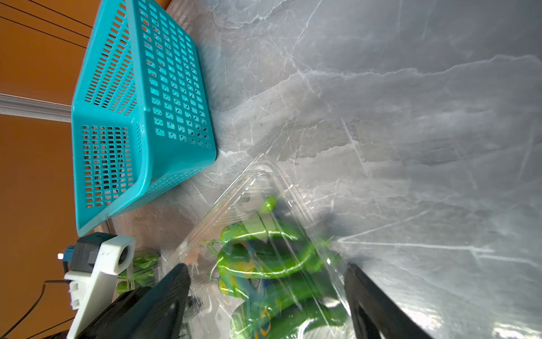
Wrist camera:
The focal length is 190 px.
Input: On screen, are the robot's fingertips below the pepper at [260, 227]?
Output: Yes.
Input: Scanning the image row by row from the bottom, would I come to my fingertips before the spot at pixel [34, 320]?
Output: No.
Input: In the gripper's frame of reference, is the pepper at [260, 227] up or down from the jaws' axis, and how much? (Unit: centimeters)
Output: Down 5.7 cm.
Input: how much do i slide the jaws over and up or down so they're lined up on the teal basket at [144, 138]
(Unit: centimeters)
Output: Left 11.1 cm, then up 3.2 cm.
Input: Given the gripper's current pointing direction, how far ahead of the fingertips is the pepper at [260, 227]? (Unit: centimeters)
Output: 9.1 cm.
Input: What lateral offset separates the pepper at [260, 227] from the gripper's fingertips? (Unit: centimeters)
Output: Left 0.6 cm.
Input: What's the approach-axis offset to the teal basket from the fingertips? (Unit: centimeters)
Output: 10.0 cm.
